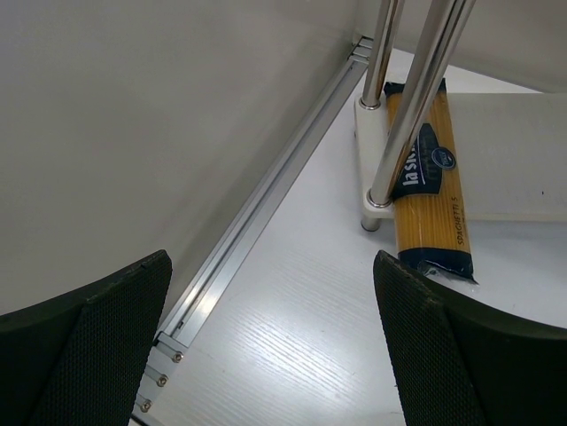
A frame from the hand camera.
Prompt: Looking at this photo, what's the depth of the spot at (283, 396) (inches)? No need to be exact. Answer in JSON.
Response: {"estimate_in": 15}

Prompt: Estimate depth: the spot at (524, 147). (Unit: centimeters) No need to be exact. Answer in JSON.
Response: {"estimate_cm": 44}

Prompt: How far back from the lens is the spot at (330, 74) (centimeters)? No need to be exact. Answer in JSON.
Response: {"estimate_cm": 63}

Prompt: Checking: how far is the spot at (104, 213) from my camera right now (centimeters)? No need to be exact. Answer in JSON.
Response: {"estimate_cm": 30}

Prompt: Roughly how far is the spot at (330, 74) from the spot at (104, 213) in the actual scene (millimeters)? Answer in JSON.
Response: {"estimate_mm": 480}

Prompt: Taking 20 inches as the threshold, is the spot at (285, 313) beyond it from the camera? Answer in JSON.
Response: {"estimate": false}

